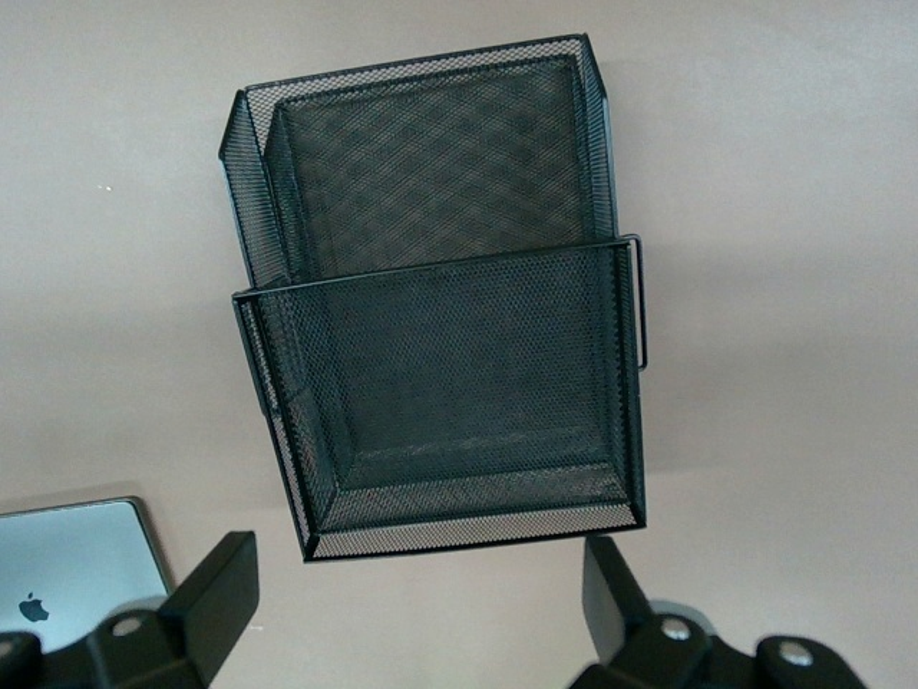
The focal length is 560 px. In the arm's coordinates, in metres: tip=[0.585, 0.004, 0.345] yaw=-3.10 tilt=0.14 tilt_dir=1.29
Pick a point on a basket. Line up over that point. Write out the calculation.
Basket: at (441, 338)
Where the gripper would land: (463, 318)
Gap right in the image ≈ -0.020 m
Gap up in the image ≈ -0.019 m
Image right, in the arm's axes = (cos(yaw), sin(yaw)) = (cos(-3.10), sin(-3.10)) = (-0.999, -0.042)
Image up, in the arm's axes = (-sin(yaw), cos(yaw)) = (0.042, -0.999)
Move = gap right × image right + gap up × image up = -0.020 × (-0.999, -0.042) + (-0.019) × (0.042, -0.999) = (0.019, 0.020) m
Goal = tip + move = (0.585, 0.004) + (0.019, 0.020) = (0.604, 0.024) m
Length of the move = √(0.019² + 0.020²) = 0.028 m
Lined up already (within 0.02 m)? 0.028 ≥ 0.02, so no
